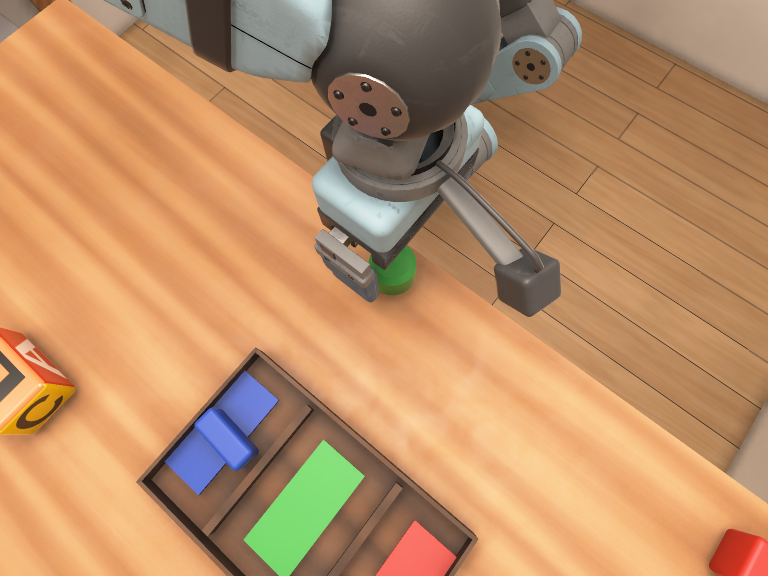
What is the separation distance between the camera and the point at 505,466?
1.161ft

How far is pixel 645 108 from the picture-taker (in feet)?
5.02

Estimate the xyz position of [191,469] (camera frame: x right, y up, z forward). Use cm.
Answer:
(-14.9, -14.0, 34.9)

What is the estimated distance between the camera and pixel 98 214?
43.3 cm

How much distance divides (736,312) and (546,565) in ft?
4.38

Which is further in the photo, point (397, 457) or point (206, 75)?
point (206, 75)

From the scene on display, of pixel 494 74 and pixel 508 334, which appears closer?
pixel 508 334

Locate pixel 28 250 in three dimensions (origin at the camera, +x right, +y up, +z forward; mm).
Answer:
(-334, 35, 424)

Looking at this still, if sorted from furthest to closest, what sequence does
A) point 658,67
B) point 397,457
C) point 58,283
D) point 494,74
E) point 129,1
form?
point 658,67
point 494,74
point 58,283
point 397,457
point 129,1

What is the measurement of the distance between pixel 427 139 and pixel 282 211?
0.23 meters

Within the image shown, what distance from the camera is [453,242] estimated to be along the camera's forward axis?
1.40m

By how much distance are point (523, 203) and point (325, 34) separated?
138.0 centimetres

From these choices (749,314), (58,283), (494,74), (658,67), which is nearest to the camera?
(58,283)

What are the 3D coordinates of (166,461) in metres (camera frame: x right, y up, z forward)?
(-0.169, -0.135, 0.351)

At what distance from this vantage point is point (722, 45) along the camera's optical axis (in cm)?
147.1

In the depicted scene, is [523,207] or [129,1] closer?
[129,1]

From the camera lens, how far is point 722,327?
1295mm

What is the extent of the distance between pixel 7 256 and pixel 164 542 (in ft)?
0.99

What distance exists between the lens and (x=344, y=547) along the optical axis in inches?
13.11

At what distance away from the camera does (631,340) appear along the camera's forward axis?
1.29m

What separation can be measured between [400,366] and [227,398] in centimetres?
14.3

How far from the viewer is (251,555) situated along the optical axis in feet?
1.09

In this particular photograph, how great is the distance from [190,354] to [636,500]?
0.38 metres
